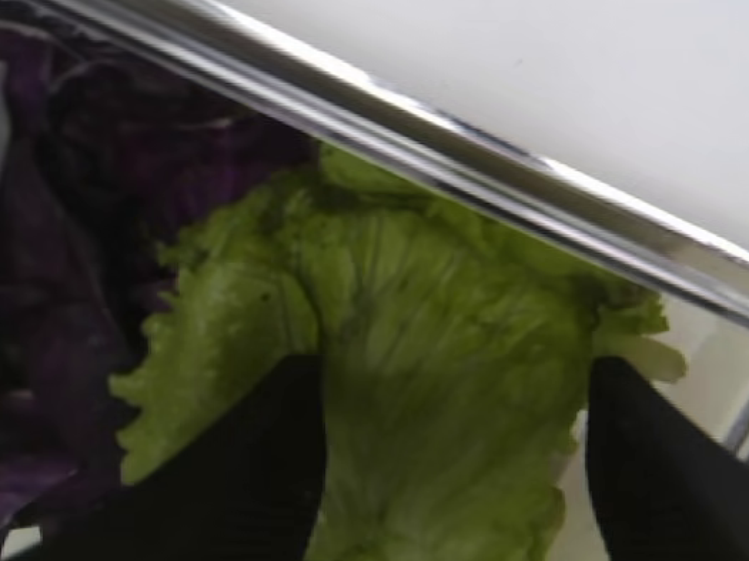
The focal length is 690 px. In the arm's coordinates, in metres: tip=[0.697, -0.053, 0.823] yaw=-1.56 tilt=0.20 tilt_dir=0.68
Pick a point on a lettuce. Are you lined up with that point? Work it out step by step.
Lettuce: pixel (424, 369)
Going straight down, the gripper lands at: (463, 383)
Gap right in the image ≈ -0.008 m
Gap up in the image ≈ 0.002 m
Image right, in the arm's axes = (cos(yaw), sin(yaw)) = (cos(-1.56), sin(-1.56)) = (0.011, -1.000)
Image up, in the arm's axes = (-sin(yaw), cos(yaw)) = (1.000, 0.011)
Move = gap right × image right + gap up × image up = -0.008 × (0.011, -1.000) + 0.002 × (1.000, 0.011) = (0.002, 0.008) m
Target = tip + move = (0.697, -0.053) + (0.002, 0.008) = (0.699, -0.045) m
Length of the move = √(0.002² + 0.008²) = 0.008 m
Lined up (within 0.02 m)? 0.008 < 0.02, so yes
